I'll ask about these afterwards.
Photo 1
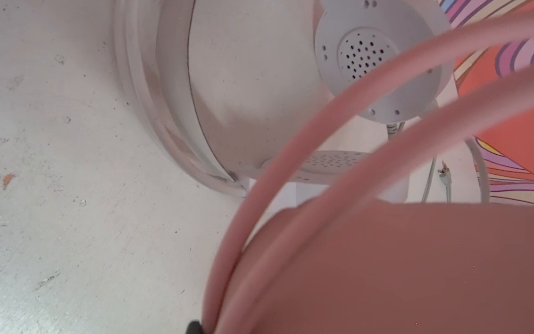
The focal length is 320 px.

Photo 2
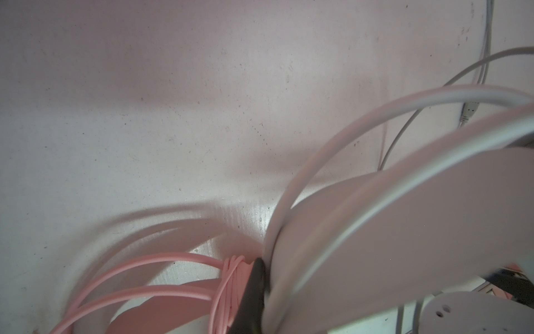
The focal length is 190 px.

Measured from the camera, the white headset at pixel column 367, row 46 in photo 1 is 24.5 cm away.
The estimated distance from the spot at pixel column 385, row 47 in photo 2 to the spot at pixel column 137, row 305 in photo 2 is 35.4 cm.
